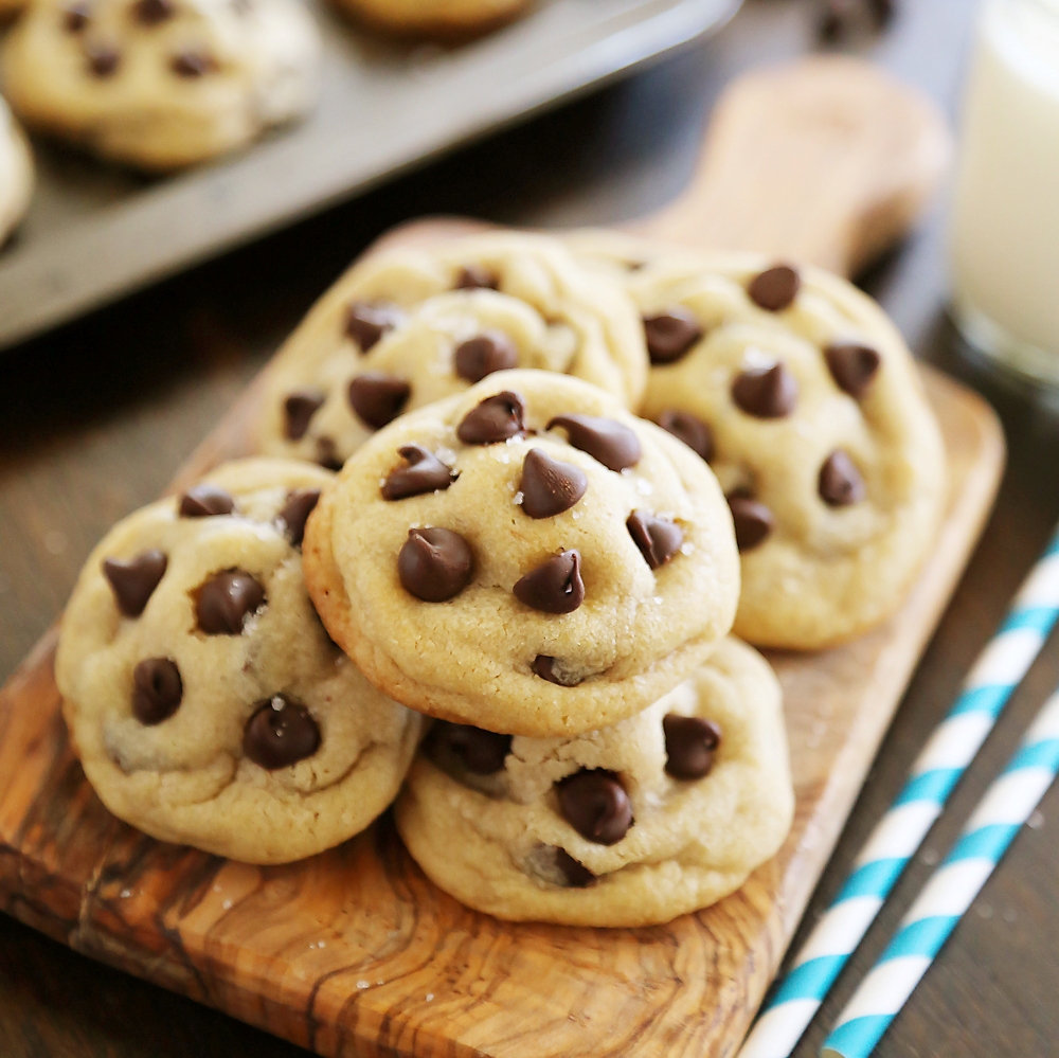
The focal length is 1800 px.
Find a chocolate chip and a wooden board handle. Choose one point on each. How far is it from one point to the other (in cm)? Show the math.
Chocolate chip: at (602, 440), depth ≈ 25.3 cm
Wooden board handle: at (812, 166), depth ≈ 37.5 cm
Difference across the image ≈ 8.0 cm
Depth difference = 37.5 - 25.3 = 12.2 cm
Straight-line distance = sqrt(difference across the image^2 + depth difference^2) = sqrt(8.0^2 + 12.2^2) = 14.6 cm
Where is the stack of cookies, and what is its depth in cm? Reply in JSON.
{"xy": [515, 575], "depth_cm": 24.6}
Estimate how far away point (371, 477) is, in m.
0.254
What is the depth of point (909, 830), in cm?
27.5
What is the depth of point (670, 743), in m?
0.264
